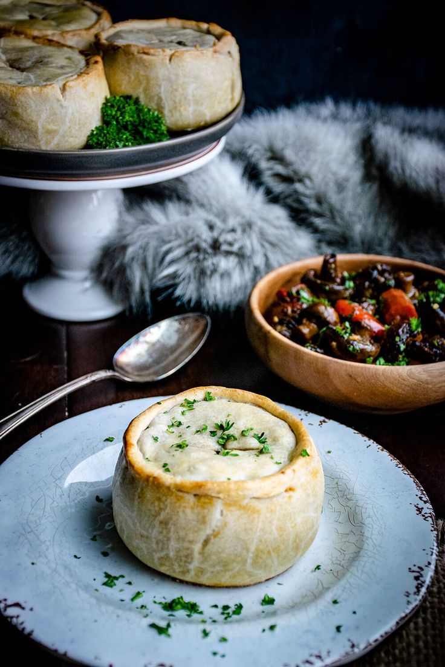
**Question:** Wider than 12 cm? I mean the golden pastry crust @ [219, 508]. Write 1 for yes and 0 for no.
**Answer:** 0

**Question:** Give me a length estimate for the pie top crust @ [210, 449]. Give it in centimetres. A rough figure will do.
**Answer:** ~9 cm

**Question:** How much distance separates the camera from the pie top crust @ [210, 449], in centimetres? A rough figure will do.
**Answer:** ~51 cm

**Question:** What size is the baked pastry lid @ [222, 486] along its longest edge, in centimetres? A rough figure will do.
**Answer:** ~9 cm

